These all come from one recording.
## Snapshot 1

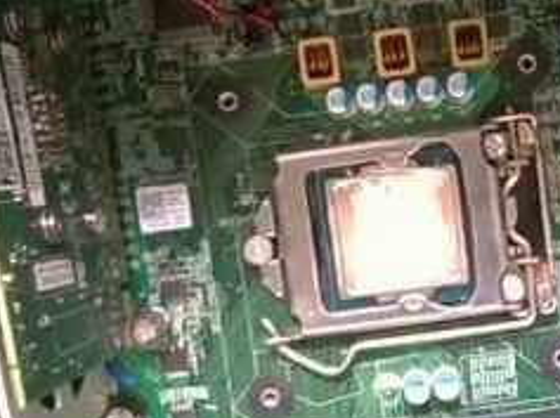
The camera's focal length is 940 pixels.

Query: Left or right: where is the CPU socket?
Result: right
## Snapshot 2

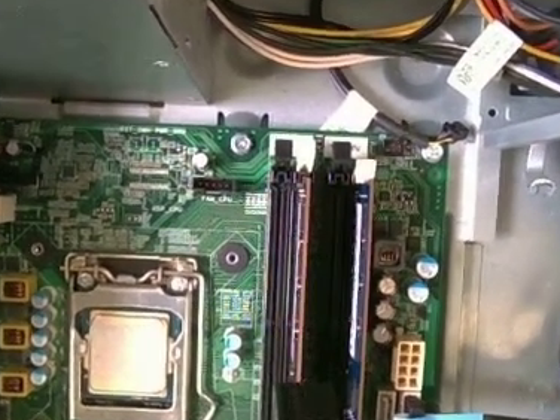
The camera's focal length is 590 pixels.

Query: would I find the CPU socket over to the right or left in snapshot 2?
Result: left
